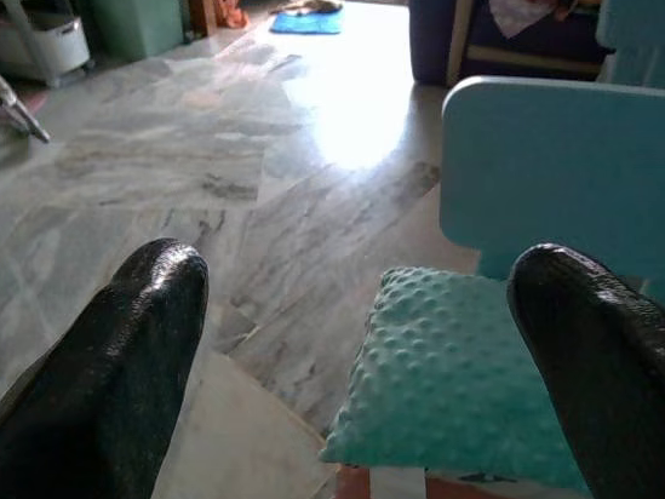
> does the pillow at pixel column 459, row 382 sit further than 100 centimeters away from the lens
no
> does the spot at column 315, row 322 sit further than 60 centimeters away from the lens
yes
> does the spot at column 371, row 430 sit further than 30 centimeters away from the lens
yes
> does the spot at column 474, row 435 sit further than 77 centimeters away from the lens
no
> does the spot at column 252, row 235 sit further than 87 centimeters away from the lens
yes
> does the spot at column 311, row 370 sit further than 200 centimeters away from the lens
no
